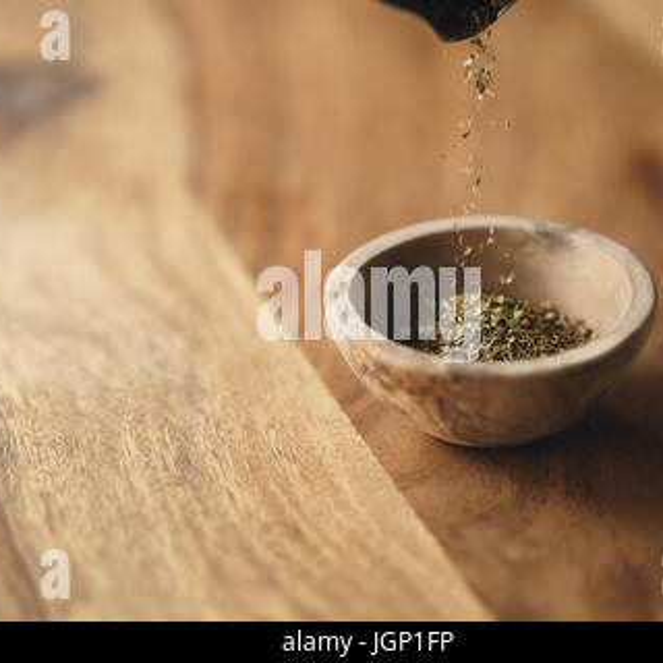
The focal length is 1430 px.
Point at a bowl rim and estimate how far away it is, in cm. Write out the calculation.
Position in the image: (485, 369)
Endpoints: (328, 303), (655, 299)
Size in pixels = √((655 - 328)² + (303 - 299)²) = 327 px
Actual size ≈ 8.6 cm
Depth = focal length × actual size / size in pixels = 1430 × 8.6 / 327 = 37.6 cm
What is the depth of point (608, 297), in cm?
40.0
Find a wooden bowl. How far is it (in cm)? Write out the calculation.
Position in the image: (512, 382)
Endpoints: (338, 340), (653, 315)
Size in pixels = √((653 - 338)² + (340 - 315)²) = 316 px
Actual size ≈ 8.1 cm
Depth = focal length × actual size / size in pixels = 1430 × 8.1 / 316 = 36.7 cm
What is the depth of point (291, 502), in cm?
37.7
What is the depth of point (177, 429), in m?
0.402
